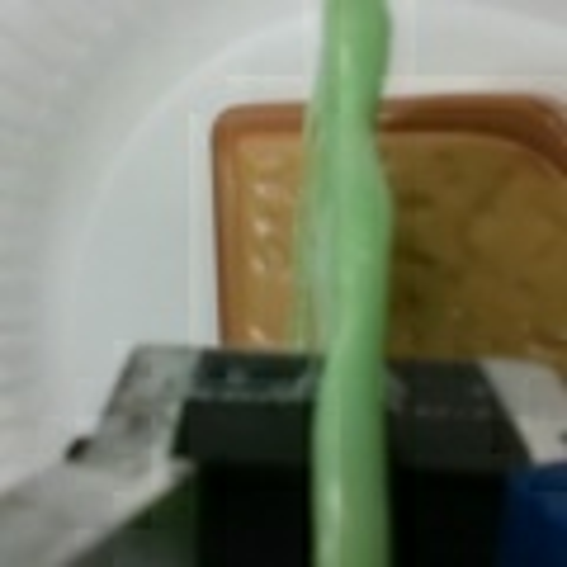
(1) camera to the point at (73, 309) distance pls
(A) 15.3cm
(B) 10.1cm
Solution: (A) 15.3cm
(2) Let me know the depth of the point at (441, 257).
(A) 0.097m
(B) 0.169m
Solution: (A) 0.097m
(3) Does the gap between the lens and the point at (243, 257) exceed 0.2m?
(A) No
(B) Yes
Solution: (A) No
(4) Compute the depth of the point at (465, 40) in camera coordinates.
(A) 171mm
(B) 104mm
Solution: (B) 104mm
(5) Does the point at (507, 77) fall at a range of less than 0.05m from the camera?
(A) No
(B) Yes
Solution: (A) No
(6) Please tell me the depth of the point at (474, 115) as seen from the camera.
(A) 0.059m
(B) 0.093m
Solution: (B) 0.093m
